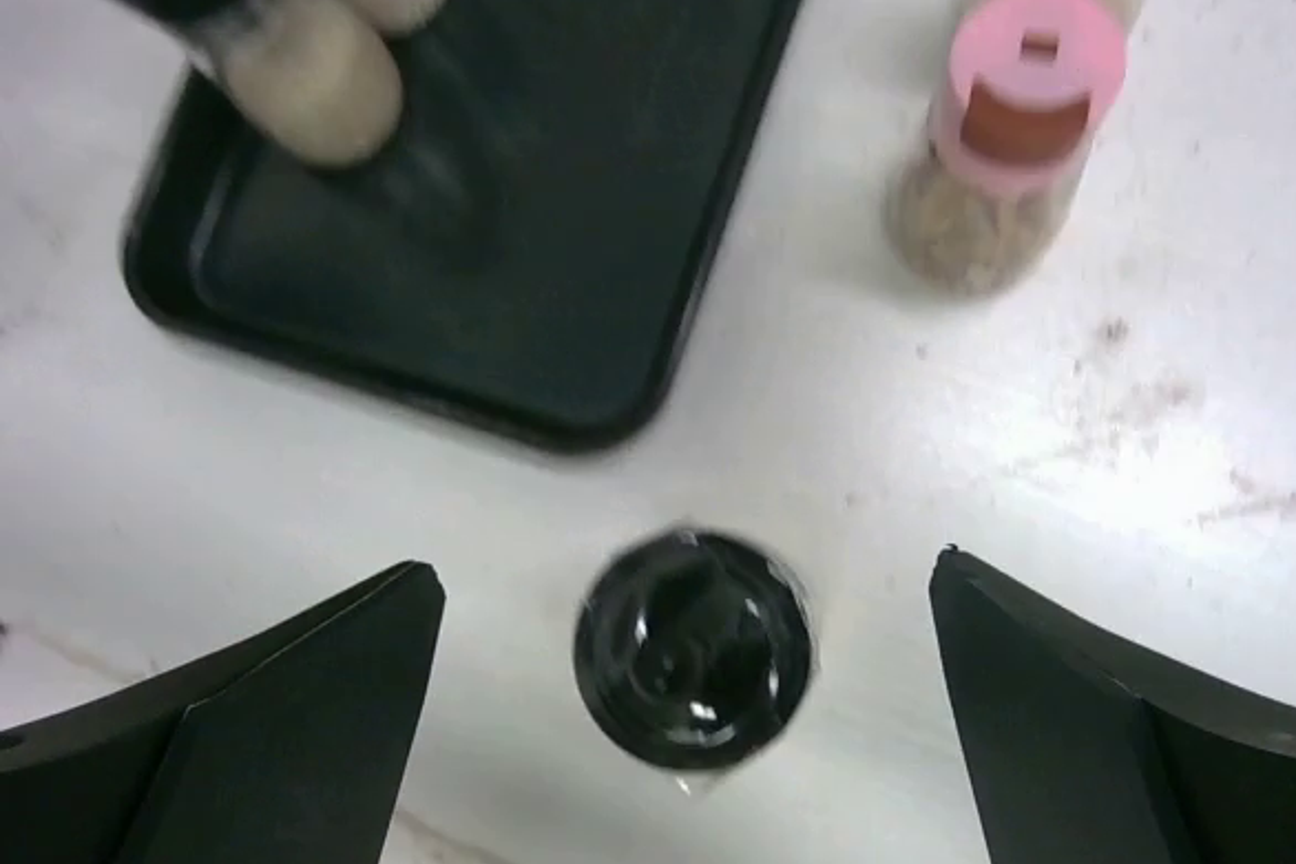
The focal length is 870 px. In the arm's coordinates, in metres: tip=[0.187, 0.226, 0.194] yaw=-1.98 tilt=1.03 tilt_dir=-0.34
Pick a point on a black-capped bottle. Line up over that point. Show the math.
Black-capped bottle: at (693, 650)
Going straight down, the gripper lands at: (729, 584)
Error right in the image ≈ -0.008 m
Error up in the image ≈ -0.016 m
Image right, in the arm's axes = (cos(yaw), sin(yaw)) = (cos(-1.98), sin(-1.98)) = (-0.398, -0.917)
Image up, in the arm's axes = (-sin(yaw), cos(yaw)) = (0.917, -0.398)
Move = error right * image right + error up * image up = -0.008 * (-0.398, -0.917) + (-0.016) * (0.917, -0.398) = (-0.011, 0.014) m
New position = tip + move = (0.187, 0.226) + (-0.011, 0.014) = (0.176, 0.240) m
Length of the move = sqrt((-0.011)^2 + 0.014^2) = 0.018 m
Lined up to begin with (within 0.02 m)? 0.018 < 0.02, so yes
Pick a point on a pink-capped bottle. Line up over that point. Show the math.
Pink-capped bottle: at (1007, 116)
Going straight down, the gripper lands at: (729, 584)
Error right in the image ≈ 0.077 m
Error up in the image ≈ 0.123 m
Image right, in the arm's axes = (cos(yaw), sin(yaw)) = (cos(-1.98), sin(-1.98)) = (-0.398, -0.917)
Image up, in the arm's axes = (-sin(yaw), cos(yaw)) = (0.917, -0.398)
Move = error right * image right + error up * image up = 0.077 * (-0.398, -0.917) + 0.123 * (0.917, -0.398) = (0.082, -0.120) m
New position = tip + move = (0.187, 0.226) + (0.082, -0.120) = (0.269, 0.106) m
Length of the move = sqrt(0.082^2 + (-0.120)^2) = 0.145 m
Lined up to begin with (within 0.02 m)? 0.145 >= 0.02, so no
